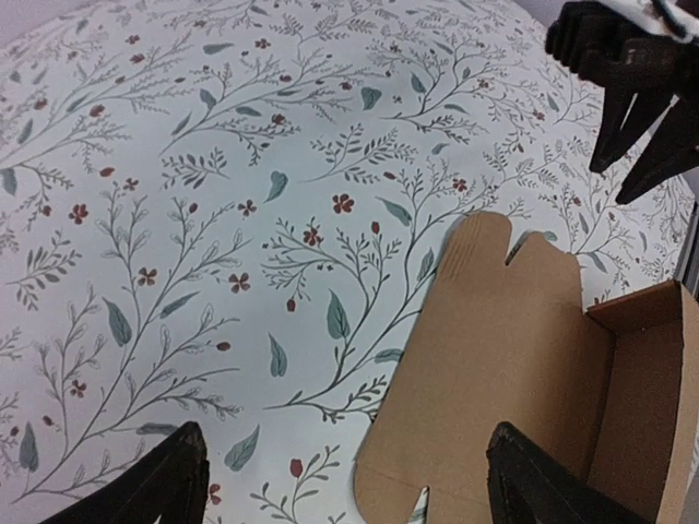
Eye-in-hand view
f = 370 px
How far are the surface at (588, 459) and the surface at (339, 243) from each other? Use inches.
10.4in
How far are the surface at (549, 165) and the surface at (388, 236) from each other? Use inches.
8.3in
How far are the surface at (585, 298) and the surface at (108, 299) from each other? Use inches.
14.8in
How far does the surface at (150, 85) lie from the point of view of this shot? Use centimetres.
28.0cm
